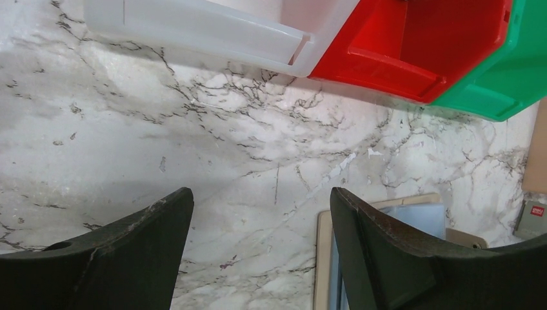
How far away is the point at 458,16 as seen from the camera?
20.7 cm

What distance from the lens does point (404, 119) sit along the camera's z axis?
0.267m

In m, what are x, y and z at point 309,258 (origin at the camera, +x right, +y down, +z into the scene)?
(0.028, 0.085, 0.238)

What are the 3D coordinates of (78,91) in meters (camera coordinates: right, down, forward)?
(-0.108, -0.037, 0.151)

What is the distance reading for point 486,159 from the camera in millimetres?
341

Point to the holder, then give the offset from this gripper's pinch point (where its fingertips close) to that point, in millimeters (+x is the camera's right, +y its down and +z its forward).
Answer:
(322, 258), offset (48, 69, 96)

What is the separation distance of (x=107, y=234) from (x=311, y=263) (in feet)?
0.622

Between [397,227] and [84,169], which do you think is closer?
[397,227]

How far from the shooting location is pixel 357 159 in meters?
0.246

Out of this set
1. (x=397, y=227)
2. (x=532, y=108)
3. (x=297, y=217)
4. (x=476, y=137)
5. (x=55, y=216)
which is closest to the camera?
(x=397, y=227)

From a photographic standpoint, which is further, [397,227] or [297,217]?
[297,217]

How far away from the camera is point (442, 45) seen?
217 millimetres

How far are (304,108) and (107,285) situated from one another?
6.86 inches

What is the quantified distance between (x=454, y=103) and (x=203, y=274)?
0.245 meters

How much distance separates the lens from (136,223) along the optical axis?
0.303 feet

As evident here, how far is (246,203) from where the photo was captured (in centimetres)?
20.5

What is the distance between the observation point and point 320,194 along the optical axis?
234mm

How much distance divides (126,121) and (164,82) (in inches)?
1.28
